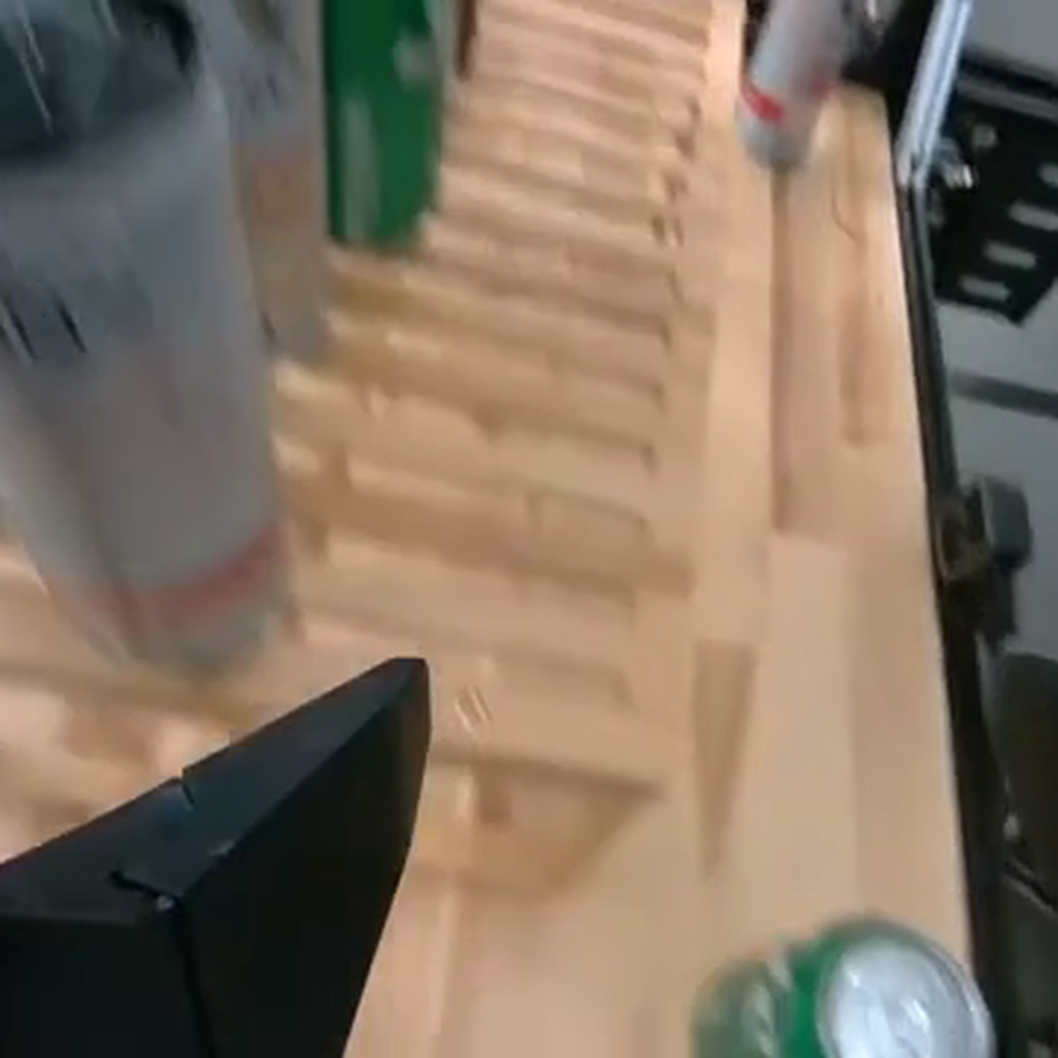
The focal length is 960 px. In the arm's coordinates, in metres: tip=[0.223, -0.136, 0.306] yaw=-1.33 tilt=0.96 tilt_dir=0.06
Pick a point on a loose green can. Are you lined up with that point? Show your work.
Loose green can: at (847, 997)
Where the gripper would land if lowered vertically: (469, 1029)
Gap right in the picture ≈ 0.104 m
Gap up in the picture ≈ -0.002 m
Picture right, in the arm's axes = (cos(yaw), sin(yaw)) = (cos(-1.33), sin(-1.33)) = (0.238, -0.971)
Picture up, in the arm's axes = (-sin(yaw), cos(yaw)) = (0.971, 0.238)
Move = gap right * picture right + gap up * picture up = 0.104 * (0.238, -0.971) + (-0.002) * (0.971, 0.238) = (0.023, -0.101) m
Goal = tip + move = (0.223, -0.136) + (0.023, -0.101) = (0.246, -0.237) m
Distance to move = sqrt(0.023^2 + (-0.101)^2) = 0.104 m
Lined up (within 0.02 m)? 0.104 >= 0.02, so no
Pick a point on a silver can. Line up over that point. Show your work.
Silver can: at (39, 295)
Where the gripper would land if lowered vertically: (469, 1029)
Gap right in the picture ≈ -0.090 m
Gap up in the picture ≈ 0.052 m
Picture right, in the arm's axes = (cos(yaw), sin(yaw)) = (cos(-1.33), sin(-1.33)) = (0.238, -0.971)
Picture up, in the arm's axes = (-sin(yaw), cos(yaw)) = (0.971, 0.238)
Move = gap right * picture right + gap up * picture up = -0.090 * (0.238, -0.971) + 0.052 * (0.971, 0.238) = (0.029, 0.100) m
Goal = tip + move = (0.223, -0.136) + (0.029, 0.100) = (0.252, -0.036) m
Distance to move = sqrt(0.029^2 + 0.100^2) = 0.104 m
Lined up to begin with (within 0.02 m)? 0.104 >= 0.02, so no
